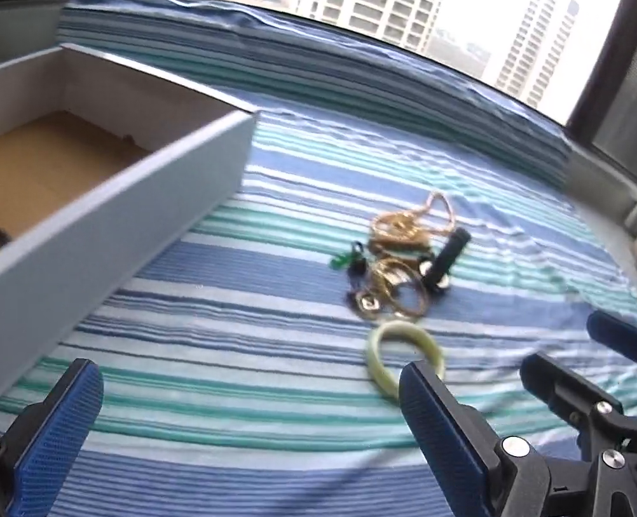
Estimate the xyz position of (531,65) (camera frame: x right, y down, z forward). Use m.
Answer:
(0.607, -0.511, 0.864)

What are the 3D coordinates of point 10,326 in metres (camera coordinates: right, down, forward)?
(-0.174, 0.041, 0.172)

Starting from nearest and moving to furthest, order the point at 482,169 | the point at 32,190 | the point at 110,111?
the point at 32,190 < the point at 110,111 < the point at 482,169

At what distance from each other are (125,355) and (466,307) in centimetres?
34.4

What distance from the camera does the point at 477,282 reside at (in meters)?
0.454

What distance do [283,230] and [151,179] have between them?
170 mm

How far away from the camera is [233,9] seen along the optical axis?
596 mm

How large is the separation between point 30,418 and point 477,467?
100 millimetres

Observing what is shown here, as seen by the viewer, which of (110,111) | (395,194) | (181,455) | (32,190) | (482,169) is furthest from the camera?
(482,169)

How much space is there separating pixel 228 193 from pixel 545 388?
0.343 m

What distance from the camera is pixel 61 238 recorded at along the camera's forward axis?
0.613 ft

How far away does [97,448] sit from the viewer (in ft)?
0.634

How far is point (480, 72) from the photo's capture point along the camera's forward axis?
2.850 ft

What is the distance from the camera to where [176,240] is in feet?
1.111

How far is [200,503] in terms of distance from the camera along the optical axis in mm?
195

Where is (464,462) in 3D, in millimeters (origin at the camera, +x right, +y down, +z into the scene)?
(35, 45, 77)

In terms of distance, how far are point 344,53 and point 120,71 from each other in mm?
427

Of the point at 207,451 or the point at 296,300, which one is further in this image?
the point at 296,300

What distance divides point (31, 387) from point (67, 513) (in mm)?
90

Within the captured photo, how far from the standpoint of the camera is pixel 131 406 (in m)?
0.222

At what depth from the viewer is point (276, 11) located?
0.695 metres

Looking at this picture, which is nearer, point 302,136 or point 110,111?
point 110,111

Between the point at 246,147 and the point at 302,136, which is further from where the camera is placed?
the point at 302,136
